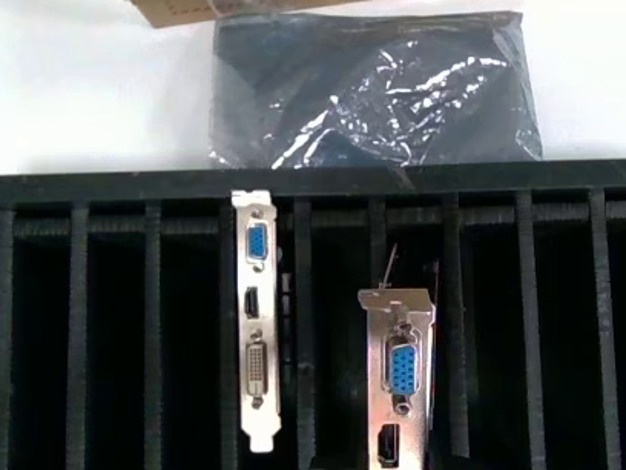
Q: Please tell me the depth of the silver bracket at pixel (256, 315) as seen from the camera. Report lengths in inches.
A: 11.6 inches.
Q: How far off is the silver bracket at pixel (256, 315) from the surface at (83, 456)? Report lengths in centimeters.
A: Best guess: 11.4 centimeters.
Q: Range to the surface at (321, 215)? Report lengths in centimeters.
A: The surface at (321, 215) sits about 31.7 centimeters away.
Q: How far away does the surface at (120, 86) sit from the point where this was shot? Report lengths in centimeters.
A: Maybe 45.6 centimeters.
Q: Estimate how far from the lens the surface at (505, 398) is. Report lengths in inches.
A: I'd say 12.6 inches.
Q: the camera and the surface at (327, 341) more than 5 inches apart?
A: Yes.
